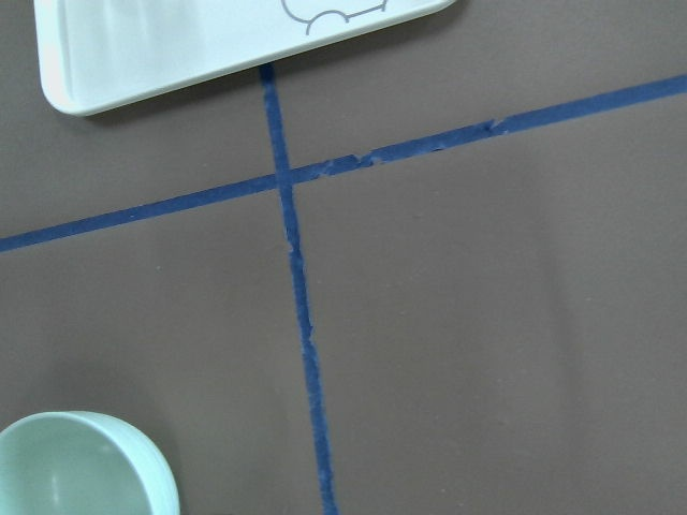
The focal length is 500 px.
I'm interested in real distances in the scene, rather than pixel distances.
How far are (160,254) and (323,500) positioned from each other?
196 mm

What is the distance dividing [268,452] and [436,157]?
0.706ft

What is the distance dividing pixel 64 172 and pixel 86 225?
0.046m

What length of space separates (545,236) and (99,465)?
1.082 ft

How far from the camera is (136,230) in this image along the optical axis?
352mm

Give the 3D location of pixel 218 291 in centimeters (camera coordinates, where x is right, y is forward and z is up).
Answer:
(-8.5, 33.4, -2.4)

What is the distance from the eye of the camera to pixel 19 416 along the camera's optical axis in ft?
1.206

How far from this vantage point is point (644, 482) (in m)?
0.268

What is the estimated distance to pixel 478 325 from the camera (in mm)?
293

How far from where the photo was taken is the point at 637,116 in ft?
0.913

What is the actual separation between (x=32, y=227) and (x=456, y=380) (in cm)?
32.6

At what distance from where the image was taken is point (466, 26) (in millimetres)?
304

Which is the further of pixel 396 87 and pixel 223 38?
pixel 223 38

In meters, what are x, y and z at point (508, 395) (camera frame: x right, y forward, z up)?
(0.095, 0.287, -0.081)

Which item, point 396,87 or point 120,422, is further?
point 120,422

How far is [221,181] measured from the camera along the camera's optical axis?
13.30 inches

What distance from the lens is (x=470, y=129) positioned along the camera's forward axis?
0.300 meters

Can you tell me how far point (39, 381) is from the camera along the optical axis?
1.199ft

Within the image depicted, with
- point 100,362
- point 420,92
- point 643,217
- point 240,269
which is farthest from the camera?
point 100,362

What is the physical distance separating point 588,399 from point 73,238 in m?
0.359

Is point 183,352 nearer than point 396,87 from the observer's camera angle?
No

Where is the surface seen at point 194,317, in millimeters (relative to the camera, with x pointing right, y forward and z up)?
(-102, 338, -42)

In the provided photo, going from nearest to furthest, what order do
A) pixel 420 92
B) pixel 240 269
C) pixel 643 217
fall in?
pixel 643 217, pixel 420 92, pixel 240 269
